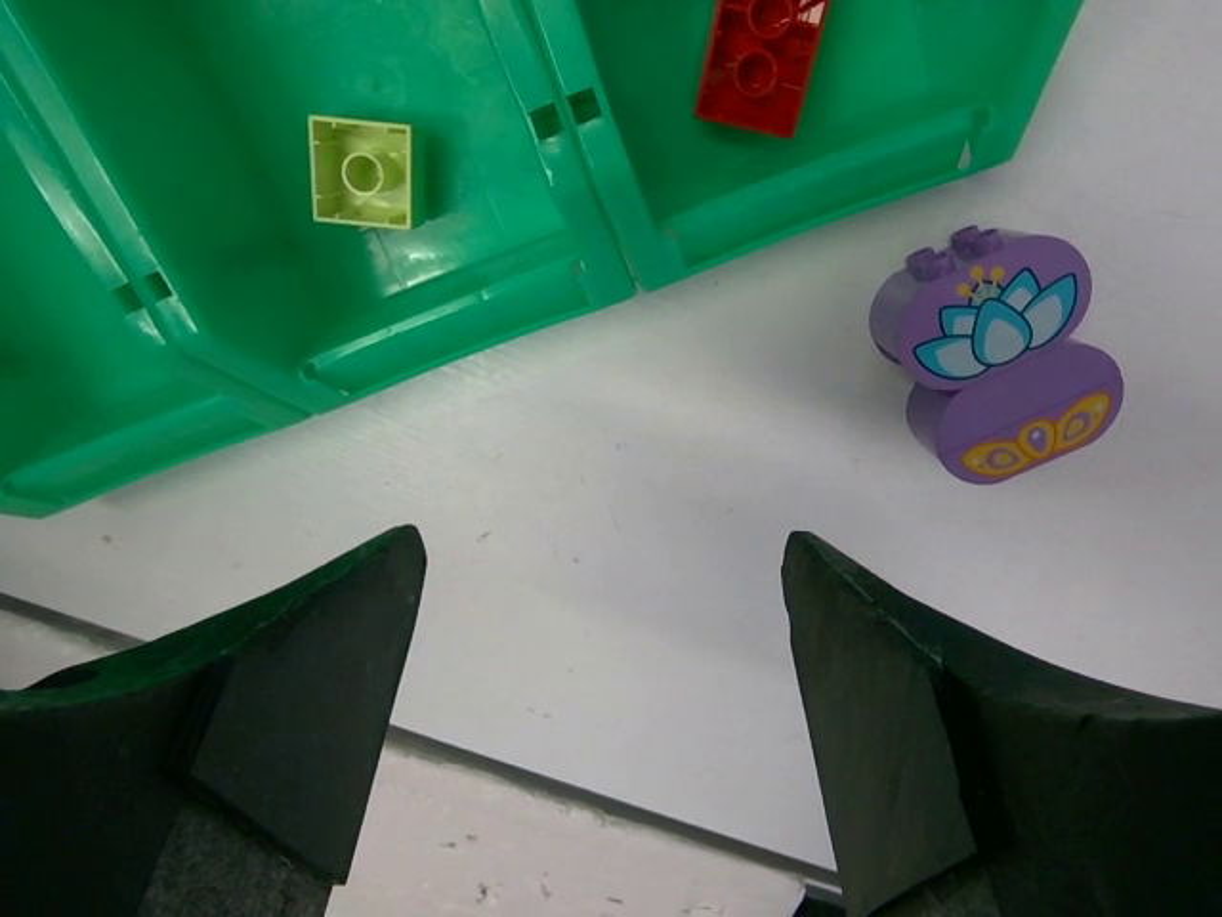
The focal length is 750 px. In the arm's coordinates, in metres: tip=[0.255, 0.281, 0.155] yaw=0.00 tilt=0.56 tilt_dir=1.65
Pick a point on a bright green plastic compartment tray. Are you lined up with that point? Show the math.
Bright green plastic compartment tray: at (184, 316)
Spot straight below the gripper: (636, 383)
Offset right in the image ≈ -0.116 m
Offset up in the image ≈ 0.038 m
Image right, in the arm's axes = (cos(yaw), sin(yaw)) = (cos(0.00), sin(0.00)) = (1.000, 0.000)
Image up, in the arm's axes = (-sin(yaw), cos(yaw)) = (0.000, 1.000)
Move = offset right · image right + offset up · image up = -0.116 · (1.000, 0.000) + 0.038 · (0.000, 1.000) = (-0.116, 0.038) m
New position = tip + move = (0.255, 0.281) + (-0.116, 0.038) = (0.139, 0.319) m
Length of the move = √((-0.116)² + 0.038²) = 0.122 m
Lined up (within 0.02 m)? 0.122 ≥ 0.02, so no
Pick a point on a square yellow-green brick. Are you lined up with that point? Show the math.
Square yellow-green brick: at (363, 167)
Spot straight below the gripper: (636, 383)
Offset right in the image ≈ -0.086 m
Offset up in the image ≈ 0.077 m
Image right, in the arm's axes = (cos(yaw), sin(yaw)) = (cos(0.00), sin(0.00)) = (1.000, 0.000)
Image up, in the arm's axes = (-sin(yaw), cos(yaw)) = (0.000, 1.000)
Move = offset right · image right + offset up · image up = -0.086 · (1.000, 0.000) + 0.077 · (0.000, 1.000) = (-0.086, 0.077) m
New position = tip + move = (0.255, 0.281) + (-0.086, 0.077) = (0.169, 0.358) m
Length of the move = √((-0.086)² + 0.077²) = 0.115 m
Lined up (within 0.02 m)? 0.115 ≥ 0.02, so no
